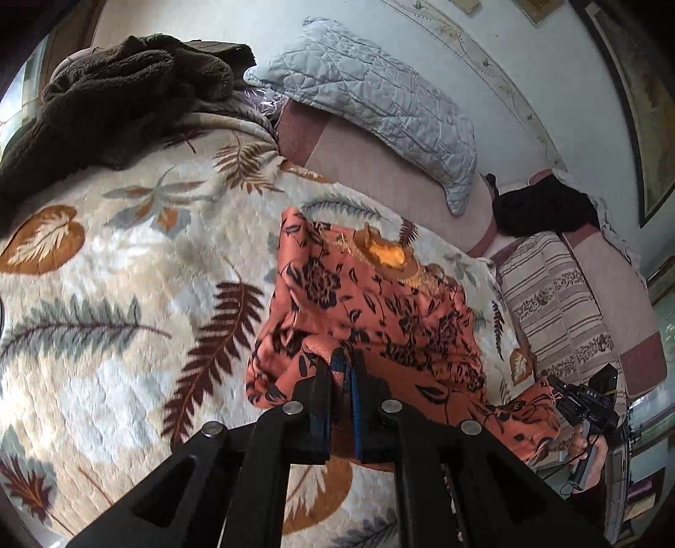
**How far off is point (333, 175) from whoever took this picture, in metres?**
~0.591 metres

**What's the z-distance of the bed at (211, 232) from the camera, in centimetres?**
~30.5 centimetres

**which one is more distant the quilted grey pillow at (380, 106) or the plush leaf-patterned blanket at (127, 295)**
The quilted grey pillow

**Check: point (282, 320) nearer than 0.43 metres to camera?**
Yes

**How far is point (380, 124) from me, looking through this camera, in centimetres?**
~45.8 centimetres

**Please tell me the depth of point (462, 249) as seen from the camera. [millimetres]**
~816 millimetres

